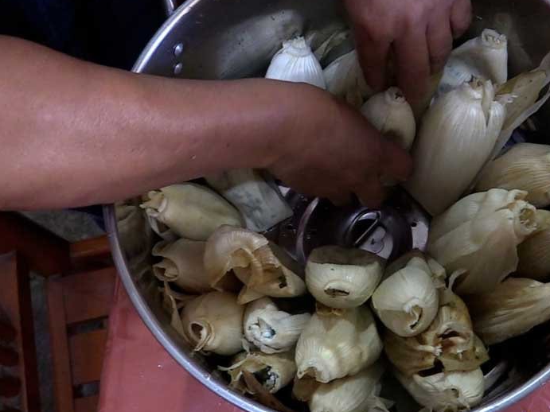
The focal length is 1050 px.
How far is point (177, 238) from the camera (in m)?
0.821
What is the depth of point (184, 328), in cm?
75.8
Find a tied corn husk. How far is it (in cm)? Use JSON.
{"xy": [454, 145], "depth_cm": 81.6}
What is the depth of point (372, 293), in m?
0.761
